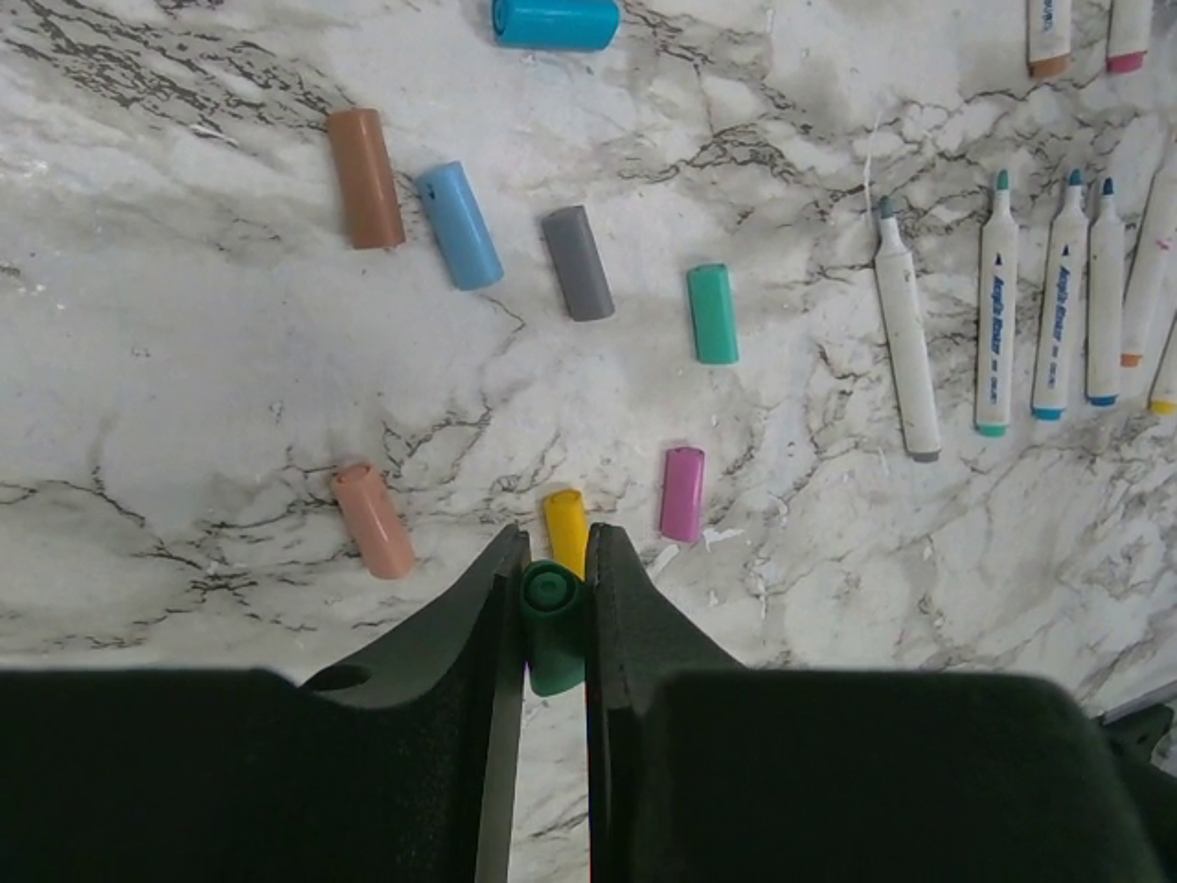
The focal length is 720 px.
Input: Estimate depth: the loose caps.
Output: 20.0 cm
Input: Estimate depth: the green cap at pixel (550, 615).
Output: 12.1 cm
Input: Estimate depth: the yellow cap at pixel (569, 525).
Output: 22.1 cm
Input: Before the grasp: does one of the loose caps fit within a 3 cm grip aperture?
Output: yes
